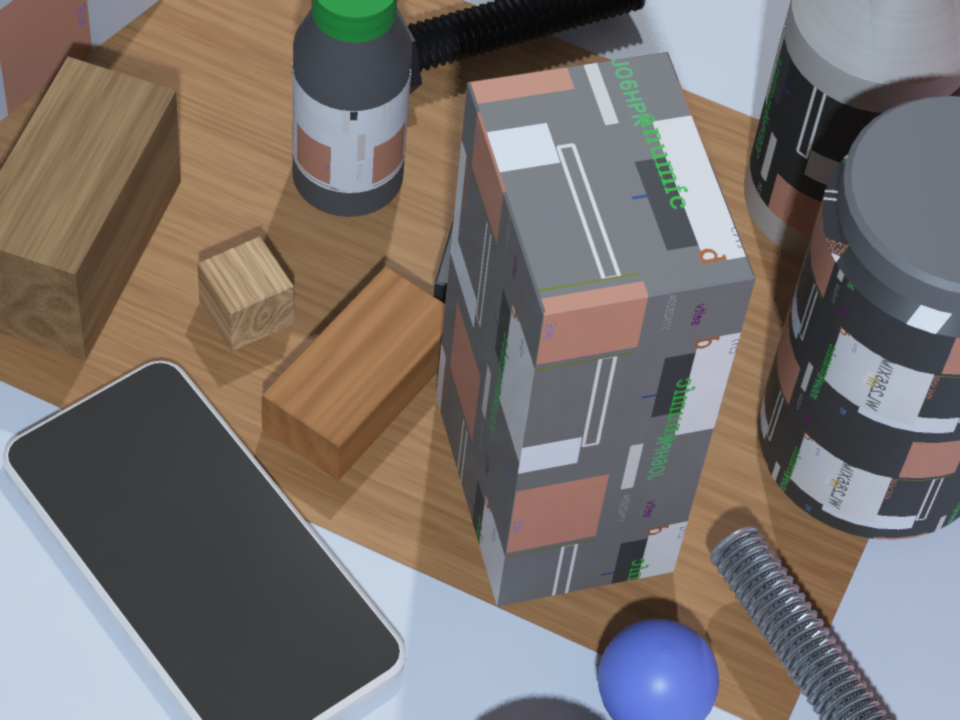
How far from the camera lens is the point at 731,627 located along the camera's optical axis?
2.707 feet

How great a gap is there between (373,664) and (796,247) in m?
0.24

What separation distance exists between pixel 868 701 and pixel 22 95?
0.40 metres

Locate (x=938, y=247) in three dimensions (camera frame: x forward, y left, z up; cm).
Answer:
(73.1, -13.9, 3.4)

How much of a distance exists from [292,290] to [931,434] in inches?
9.21

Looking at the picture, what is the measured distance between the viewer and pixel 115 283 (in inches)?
34.36

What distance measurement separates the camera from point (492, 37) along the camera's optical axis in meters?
0.94

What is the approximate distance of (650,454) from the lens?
0.76 metres

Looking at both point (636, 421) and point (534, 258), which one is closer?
point (534, 258)

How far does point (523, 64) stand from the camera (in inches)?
37.77

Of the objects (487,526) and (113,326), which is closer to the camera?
(487,526)

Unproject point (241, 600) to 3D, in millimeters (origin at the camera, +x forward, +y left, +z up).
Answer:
(809, 80, -81)

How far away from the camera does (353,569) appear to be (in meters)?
0.83

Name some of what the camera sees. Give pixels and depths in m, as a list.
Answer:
- bottle [350,105]: 0.857 m
- ball [658,673]: 0.771 m

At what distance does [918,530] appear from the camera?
2.752 feet

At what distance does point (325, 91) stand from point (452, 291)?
3.92 inches

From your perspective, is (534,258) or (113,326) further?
(113,326)

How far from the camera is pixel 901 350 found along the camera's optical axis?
750 mm
